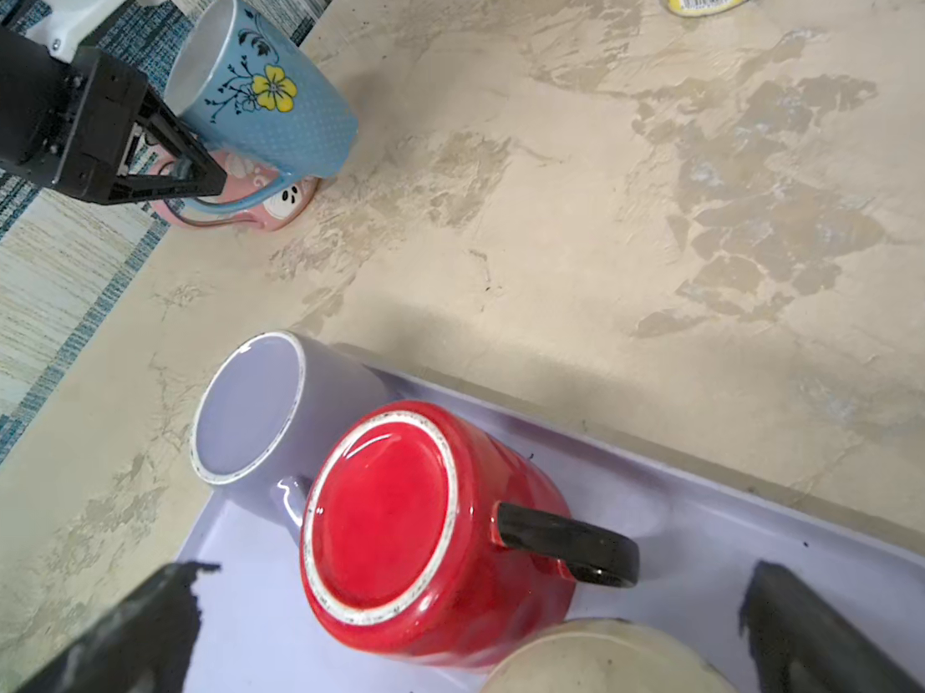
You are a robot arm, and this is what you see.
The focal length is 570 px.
Question: To protect a centred gripper from the blue flowered mug at <251, 92>, on which side should a bumper pad go, left or right?
Answer: Left

Question: Which is horizontally closer to the image's right edge, the stubby handle at <596, 551> or the blue flowered mug at <251, 92>?
Answer: The stubby handle

Question: Should the gripper head right in the camera's view if it wants to get sideways closer to the stubby handle at <596, 551>?
Answer: Yes

Question: Leaving out the nearer of the stubby handle at <596, 551> and the blue flowered mug at <251, 92> to the camera, is the stubby handle at <596, 551> the one left?
Answer: No

Question: Starting at the camera, which would the arm touch after the longer straight move, the red mug at <445, 551> or the blue flowered mug at <251, 92>?
Answer: The blue flowered mug

Question: With a dark bar growing down from the image's top, would the stubby handle at <596, 551> stay uncovered longer than the blue flowered mug at <251, 92>?
Answer: Yes

